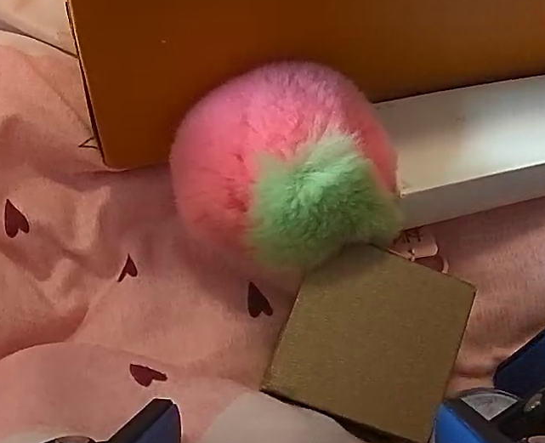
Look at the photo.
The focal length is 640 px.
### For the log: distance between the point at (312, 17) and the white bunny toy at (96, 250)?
I can't find the white bunny toy in this picture.

